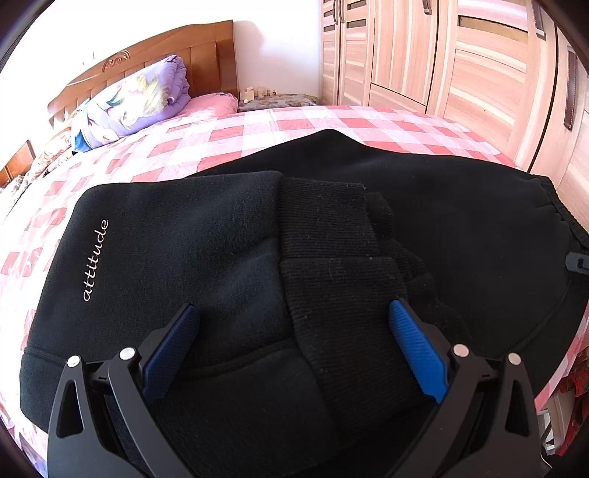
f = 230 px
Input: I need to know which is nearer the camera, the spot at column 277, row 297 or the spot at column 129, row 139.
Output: the spot at column 277, row 297
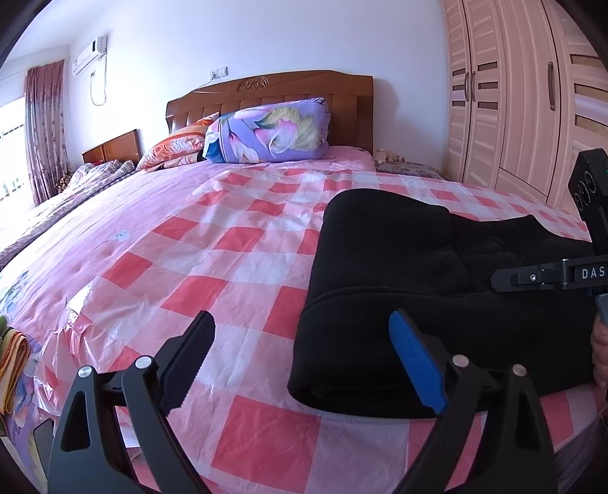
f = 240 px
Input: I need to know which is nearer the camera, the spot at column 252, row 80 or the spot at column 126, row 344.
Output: the spot at column 126, row 344
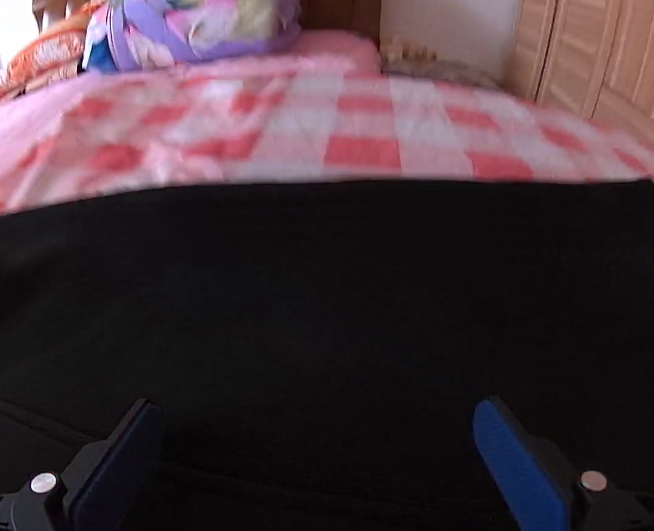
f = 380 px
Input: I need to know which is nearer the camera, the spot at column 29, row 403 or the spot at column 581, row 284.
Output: the spot at column 29, row 403
